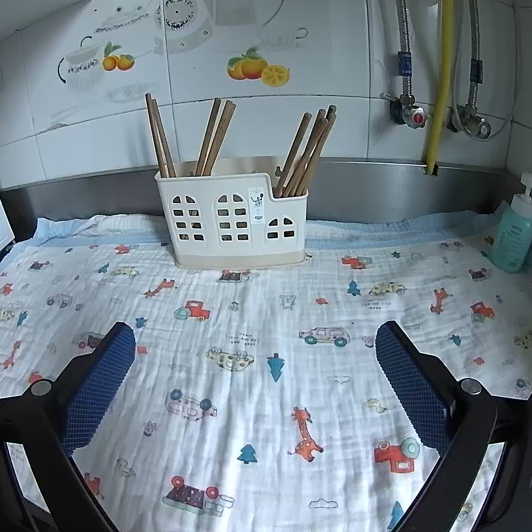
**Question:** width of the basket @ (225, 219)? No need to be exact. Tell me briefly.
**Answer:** Edge to edge, the basket @ (225, 219) spans 19 cm.

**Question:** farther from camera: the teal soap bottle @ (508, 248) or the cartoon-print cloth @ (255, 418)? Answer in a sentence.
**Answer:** Ranking the teal soap bottle @ (508, 248) and the cartoon-print cloth @ (255, 418) by depth, the farther comes out as the teal soap bottle.

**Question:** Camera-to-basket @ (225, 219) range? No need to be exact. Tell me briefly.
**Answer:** The basket @ (225, 219) appears at a camera distance of 39 cm.

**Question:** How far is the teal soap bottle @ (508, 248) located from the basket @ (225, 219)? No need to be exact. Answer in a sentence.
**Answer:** As the crow flies, the teal soap bottle @ (508, 248) to the basket @ (225, 219) is 44 cm.

